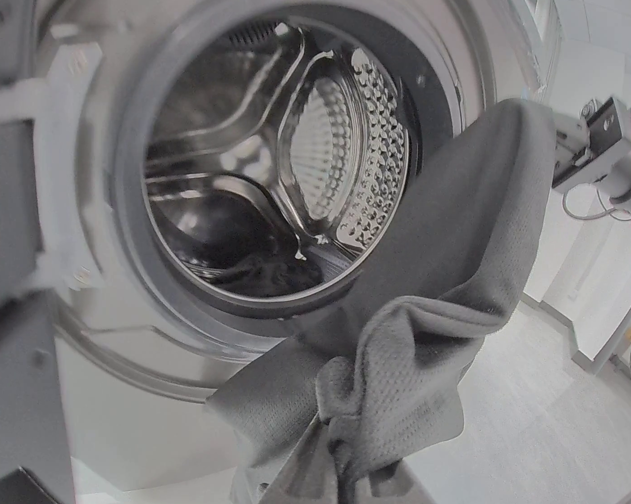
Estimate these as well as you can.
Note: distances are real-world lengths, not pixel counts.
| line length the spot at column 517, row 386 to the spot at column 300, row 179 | 104.0 cm. |
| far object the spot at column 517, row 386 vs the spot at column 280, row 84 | The spot at column 517, row 386. |
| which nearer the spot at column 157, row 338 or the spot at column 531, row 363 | The spot at column 157, row 338. |
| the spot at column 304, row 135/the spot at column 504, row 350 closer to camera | The spot at column 304, row 135. |
